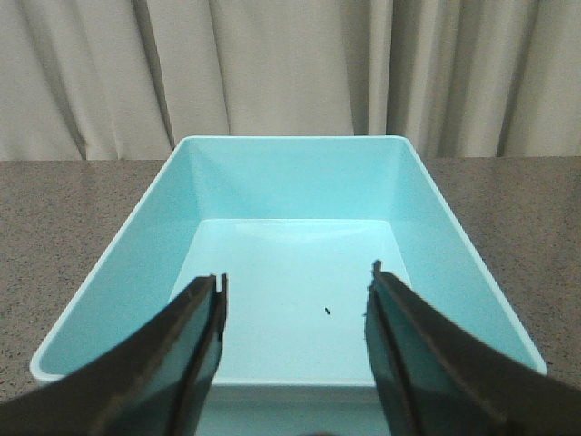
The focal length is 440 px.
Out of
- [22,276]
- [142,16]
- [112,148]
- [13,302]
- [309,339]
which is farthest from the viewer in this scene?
[112,148]

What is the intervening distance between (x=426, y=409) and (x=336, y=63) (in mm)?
584

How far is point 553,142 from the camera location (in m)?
0.680

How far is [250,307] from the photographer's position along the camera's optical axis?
0.386 m

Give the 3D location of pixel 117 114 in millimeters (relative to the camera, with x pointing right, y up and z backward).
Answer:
(-250, 119, -643)

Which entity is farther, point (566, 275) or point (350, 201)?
point (350, 201)

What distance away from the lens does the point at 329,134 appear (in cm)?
66.8

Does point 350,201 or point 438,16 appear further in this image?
point 438,16

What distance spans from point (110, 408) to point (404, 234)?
15.85 inches

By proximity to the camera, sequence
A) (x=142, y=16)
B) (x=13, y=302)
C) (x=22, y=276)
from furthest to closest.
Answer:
(x=142, y=16), (x=22, y=276), (x=13, y=302)

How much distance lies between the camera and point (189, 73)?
0.612 m

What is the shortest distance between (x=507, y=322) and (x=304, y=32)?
474 mm

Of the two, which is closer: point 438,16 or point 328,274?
point 328,274

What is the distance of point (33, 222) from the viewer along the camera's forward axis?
20.71 inches

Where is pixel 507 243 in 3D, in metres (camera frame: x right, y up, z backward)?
(0.228, -0.048, -0.471)

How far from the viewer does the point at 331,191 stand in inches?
19.59

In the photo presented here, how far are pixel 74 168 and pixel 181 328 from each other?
25.73 inches

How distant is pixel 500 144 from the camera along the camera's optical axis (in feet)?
2.309

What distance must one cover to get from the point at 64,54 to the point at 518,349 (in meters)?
0.636

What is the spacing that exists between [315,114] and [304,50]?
3.63 inches

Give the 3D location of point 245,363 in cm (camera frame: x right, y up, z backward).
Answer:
(-3.4, -12.3, -33.2)

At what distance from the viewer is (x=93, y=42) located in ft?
1.946

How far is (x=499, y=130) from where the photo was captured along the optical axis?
68.1 centimetres
